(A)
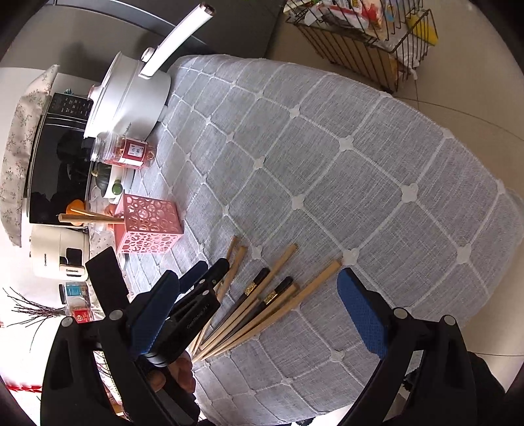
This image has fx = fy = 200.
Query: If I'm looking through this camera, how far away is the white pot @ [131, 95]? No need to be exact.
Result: 301mm.
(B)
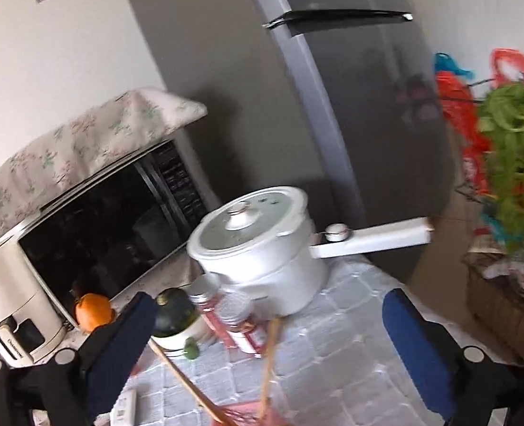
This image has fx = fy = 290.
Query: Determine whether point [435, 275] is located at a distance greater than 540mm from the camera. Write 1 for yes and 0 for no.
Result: 1
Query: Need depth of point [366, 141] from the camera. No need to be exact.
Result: 611mm.
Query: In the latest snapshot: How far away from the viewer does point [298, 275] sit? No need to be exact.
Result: 480mm.
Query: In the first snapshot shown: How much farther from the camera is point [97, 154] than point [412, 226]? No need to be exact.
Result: 205mm.
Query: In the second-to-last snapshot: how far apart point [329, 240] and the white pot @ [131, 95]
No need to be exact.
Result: 446mm.
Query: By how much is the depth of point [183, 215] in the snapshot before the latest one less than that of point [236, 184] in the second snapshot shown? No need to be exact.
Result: 603mm.
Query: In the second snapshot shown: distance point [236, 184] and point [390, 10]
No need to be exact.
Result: 773mm.
